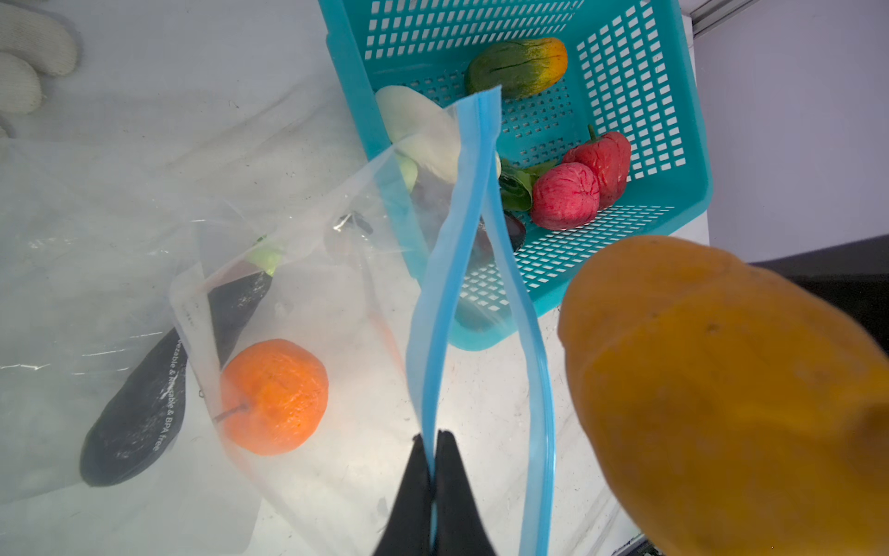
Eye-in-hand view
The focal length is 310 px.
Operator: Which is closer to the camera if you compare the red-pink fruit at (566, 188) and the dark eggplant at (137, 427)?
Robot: dark eggplant
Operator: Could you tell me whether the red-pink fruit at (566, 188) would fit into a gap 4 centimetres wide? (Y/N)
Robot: N.
